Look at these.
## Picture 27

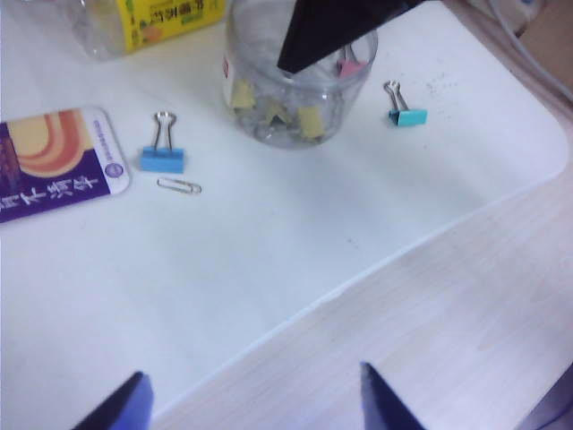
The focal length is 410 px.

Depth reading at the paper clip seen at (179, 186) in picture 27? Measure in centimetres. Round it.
26
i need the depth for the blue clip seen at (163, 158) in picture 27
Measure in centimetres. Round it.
26
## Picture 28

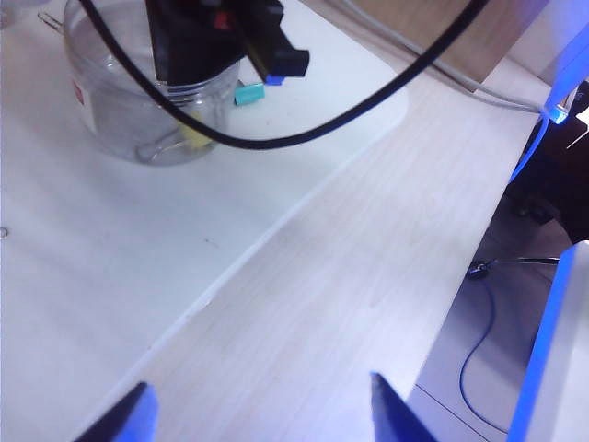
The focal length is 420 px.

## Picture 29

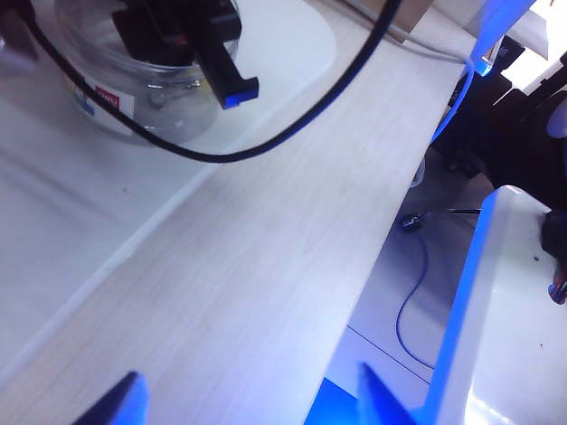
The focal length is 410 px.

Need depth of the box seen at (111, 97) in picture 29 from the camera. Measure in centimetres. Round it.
23
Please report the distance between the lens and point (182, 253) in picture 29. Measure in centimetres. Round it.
30
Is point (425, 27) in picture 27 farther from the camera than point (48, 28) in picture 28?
yes
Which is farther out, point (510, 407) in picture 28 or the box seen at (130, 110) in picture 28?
point (510, 407) in picture 28
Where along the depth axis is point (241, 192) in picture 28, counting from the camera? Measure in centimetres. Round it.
28
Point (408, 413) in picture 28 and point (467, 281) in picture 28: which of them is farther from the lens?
point (467, 281) in picture 28
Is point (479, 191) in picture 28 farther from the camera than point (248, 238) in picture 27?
yes
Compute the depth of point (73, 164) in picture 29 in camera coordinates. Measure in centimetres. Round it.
24
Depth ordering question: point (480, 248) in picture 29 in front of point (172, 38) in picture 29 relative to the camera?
no
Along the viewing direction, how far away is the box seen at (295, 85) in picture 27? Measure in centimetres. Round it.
25
